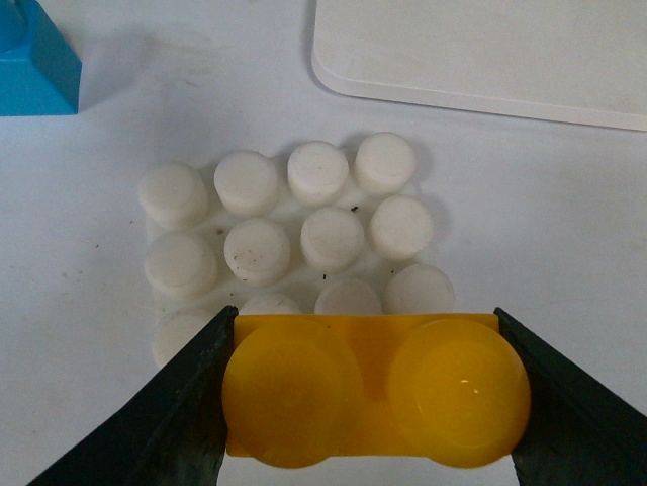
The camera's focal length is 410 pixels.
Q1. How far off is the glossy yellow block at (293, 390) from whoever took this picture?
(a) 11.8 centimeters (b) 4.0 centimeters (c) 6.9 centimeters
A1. (c)

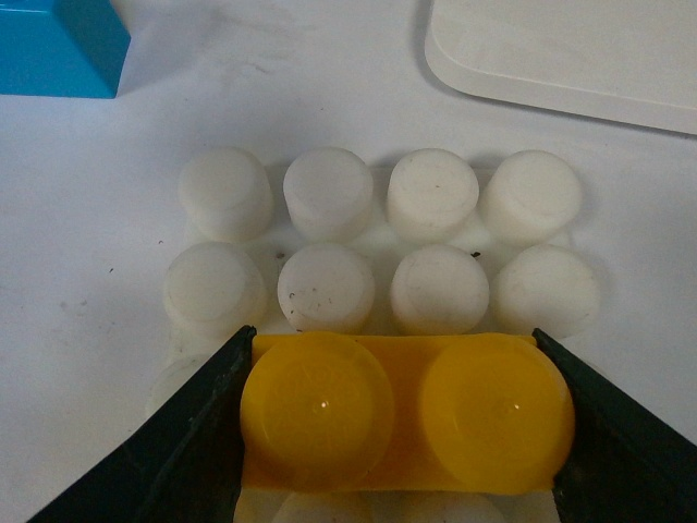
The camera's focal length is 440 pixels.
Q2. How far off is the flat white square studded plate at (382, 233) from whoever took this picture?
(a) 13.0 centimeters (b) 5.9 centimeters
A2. (a)

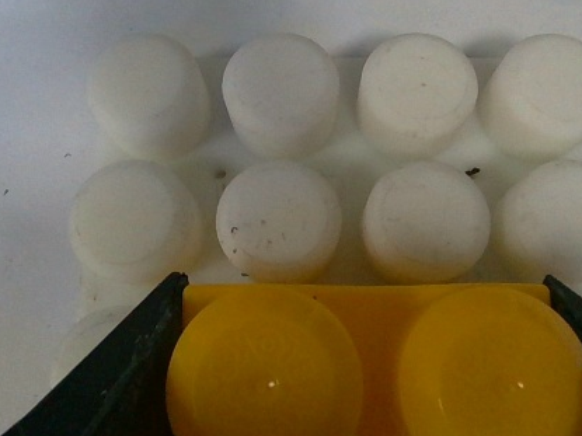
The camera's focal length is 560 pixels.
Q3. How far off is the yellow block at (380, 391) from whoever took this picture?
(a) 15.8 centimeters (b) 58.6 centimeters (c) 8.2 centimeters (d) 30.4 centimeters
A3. (c)

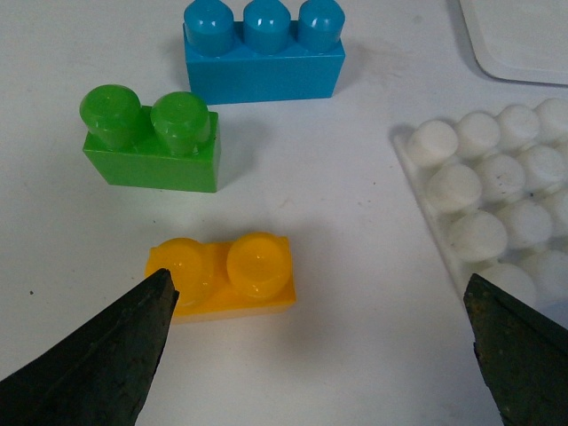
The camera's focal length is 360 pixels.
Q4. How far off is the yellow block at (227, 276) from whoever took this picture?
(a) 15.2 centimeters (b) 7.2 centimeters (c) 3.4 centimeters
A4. (a)

